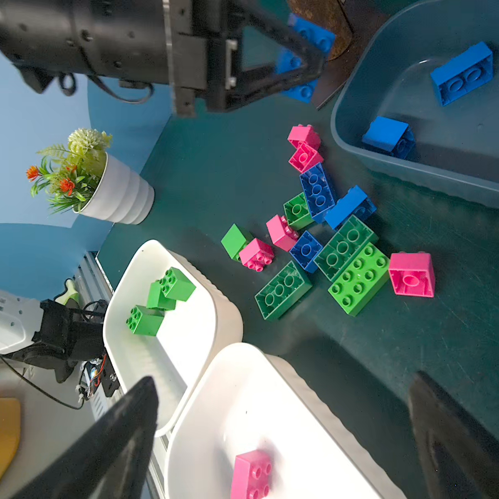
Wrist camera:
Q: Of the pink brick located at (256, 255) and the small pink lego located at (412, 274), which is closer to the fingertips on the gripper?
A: the small pink lego
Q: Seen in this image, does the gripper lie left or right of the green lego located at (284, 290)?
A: left
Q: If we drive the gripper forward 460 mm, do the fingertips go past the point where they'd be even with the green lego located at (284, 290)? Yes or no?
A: yes
